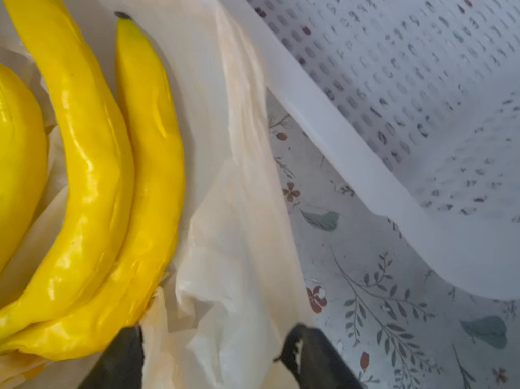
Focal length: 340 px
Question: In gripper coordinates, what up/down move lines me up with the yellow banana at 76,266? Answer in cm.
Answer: Down 3cm.

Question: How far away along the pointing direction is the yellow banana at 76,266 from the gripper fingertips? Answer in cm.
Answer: 7cm.

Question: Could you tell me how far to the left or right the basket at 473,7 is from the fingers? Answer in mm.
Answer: Right 207mm.

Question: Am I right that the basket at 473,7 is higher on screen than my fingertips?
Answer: Yes.

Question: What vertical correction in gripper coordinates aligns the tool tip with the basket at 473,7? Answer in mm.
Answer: Up 64mm.

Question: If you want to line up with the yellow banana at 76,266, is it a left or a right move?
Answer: Left.

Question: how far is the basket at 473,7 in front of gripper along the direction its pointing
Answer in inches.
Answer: 10in.

